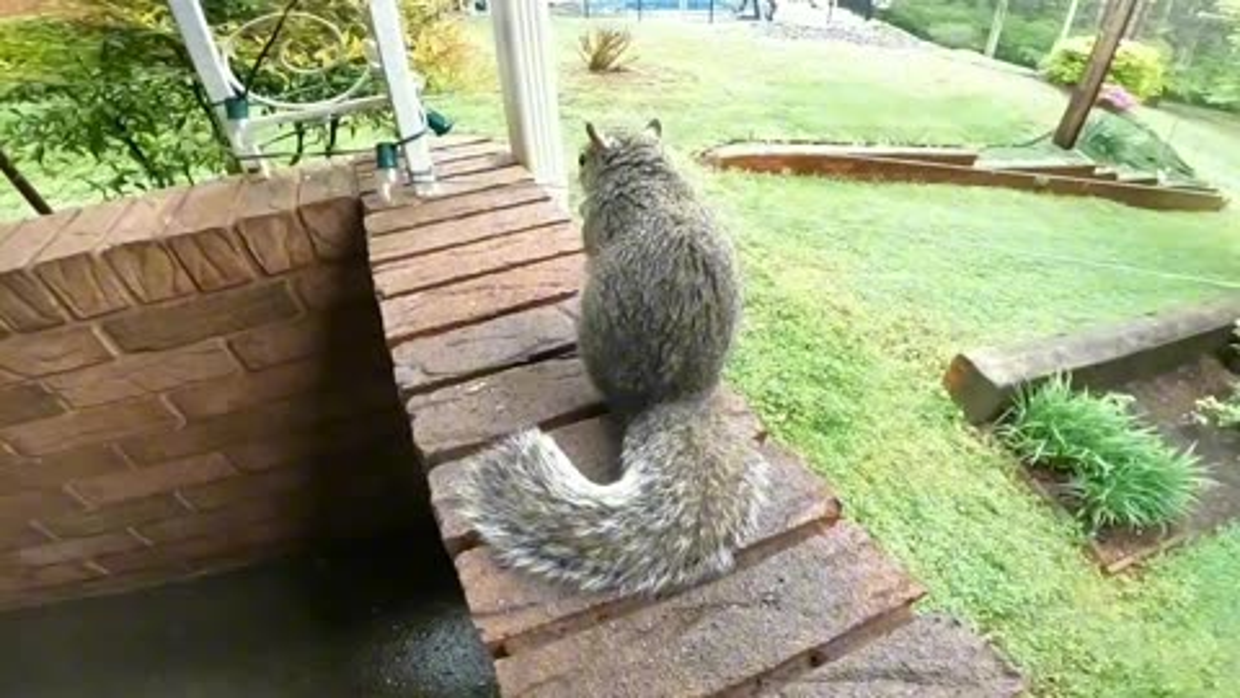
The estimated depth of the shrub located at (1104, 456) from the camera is 194.3 centimeters.
